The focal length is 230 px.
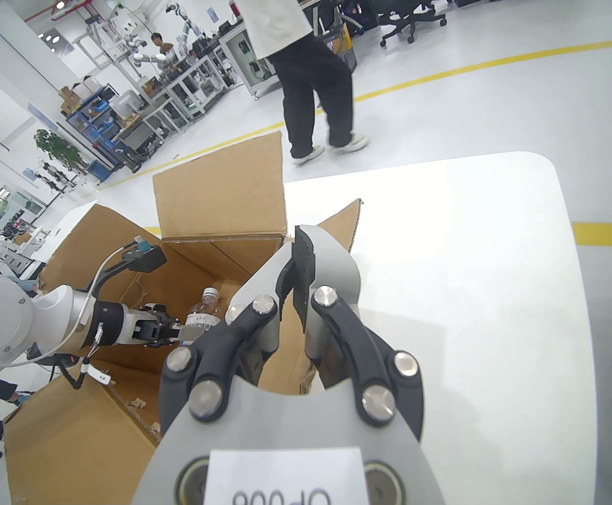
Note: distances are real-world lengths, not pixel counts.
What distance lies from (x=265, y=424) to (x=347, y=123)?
175.3 centimetres

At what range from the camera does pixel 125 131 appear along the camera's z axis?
14.160 feet

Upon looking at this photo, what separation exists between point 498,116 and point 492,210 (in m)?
1.555

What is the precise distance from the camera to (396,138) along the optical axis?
1614 mm

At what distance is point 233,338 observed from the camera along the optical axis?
0.241 feet

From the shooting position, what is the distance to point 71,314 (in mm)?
231

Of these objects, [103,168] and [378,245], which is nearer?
[378,245]

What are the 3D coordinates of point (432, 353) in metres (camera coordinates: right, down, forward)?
(0.161, 0.136, 0.265)

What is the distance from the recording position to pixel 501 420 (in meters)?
0.203

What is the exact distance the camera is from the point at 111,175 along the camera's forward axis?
16.734ft

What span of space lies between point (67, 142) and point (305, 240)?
22.438ft

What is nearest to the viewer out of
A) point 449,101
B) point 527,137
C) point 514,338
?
point 514,338

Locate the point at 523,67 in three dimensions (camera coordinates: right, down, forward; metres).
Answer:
(1.650, -1.272, 1.470)

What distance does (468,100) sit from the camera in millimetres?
1522

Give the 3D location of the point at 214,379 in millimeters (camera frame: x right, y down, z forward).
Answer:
(-23, 38, 61)

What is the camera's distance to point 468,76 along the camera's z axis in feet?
5.484

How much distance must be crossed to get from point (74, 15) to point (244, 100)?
3911 mm

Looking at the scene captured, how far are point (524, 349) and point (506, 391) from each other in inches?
1.96

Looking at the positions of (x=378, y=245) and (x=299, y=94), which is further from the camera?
(x=299, y=94)

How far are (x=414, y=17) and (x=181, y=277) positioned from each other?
358.4 cm

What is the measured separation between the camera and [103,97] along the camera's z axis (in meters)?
4.408

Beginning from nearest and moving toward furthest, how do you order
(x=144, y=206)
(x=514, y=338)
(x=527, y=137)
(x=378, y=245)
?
1. (x=514, y=338)
2. (x=378, y=245)
3. (x=527, y=137)
4. (x=144, y=206)

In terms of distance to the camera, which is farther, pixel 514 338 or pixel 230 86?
pixel 230 86
